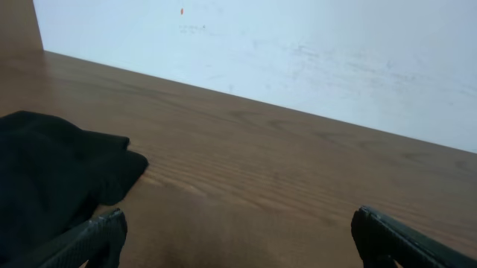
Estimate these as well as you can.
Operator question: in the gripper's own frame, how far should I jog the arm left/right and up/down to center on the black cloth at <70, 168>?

To line the gripper up with the black cloth at <70, 168> in its own frame, it should move 18.1 centimeters to the left and 7.3 centimeters down.

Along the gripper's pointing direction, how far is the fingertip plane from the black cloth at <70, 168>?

The axial distance from the jaws to the black cloth at <70, 168> is 14.3 centimeters.

